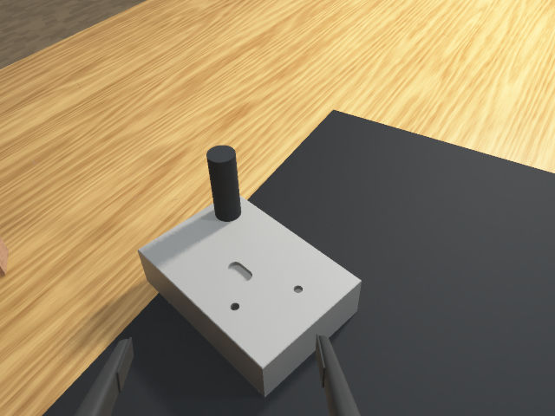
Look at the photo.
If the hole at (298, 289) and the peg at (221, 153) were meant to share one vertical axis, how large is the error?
roughly 0.08 m
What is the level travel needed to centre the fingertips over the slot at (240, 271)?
roughly 0.10 m
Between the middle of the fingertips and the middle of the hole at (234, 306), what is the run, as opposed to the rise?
roughly 0.08 m
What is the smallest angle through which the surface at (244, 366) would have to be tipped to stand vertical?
roughly 0°
